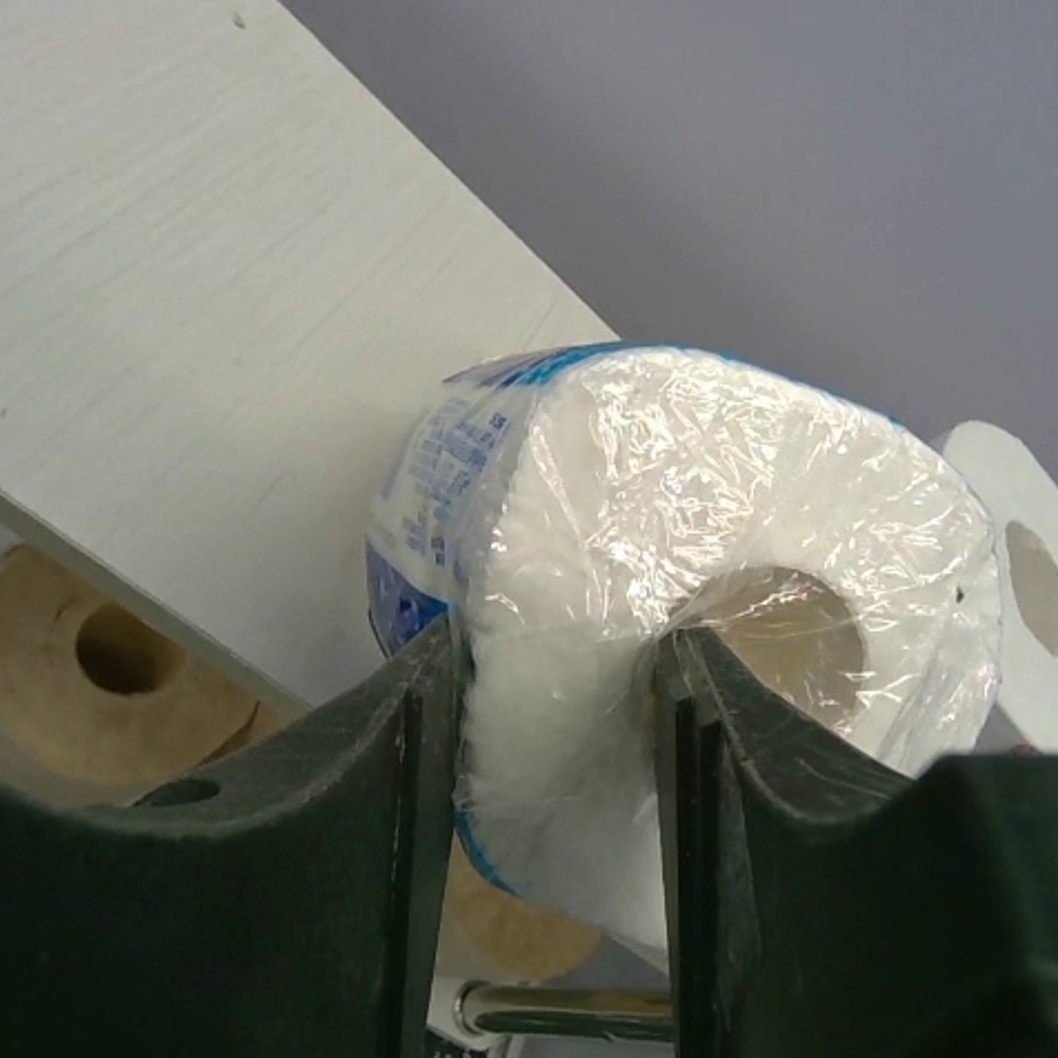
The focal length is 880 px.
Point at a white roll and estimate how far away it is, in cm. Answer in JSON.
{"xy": [579, 485], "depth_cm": 12.3}
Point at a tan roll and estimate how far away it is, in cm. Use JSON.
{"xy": [70, 701], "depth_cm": 34.2}
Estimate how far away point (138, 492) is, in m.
0.21
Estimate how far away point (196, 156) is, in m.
0.26
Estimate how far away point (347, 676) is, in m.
0.23
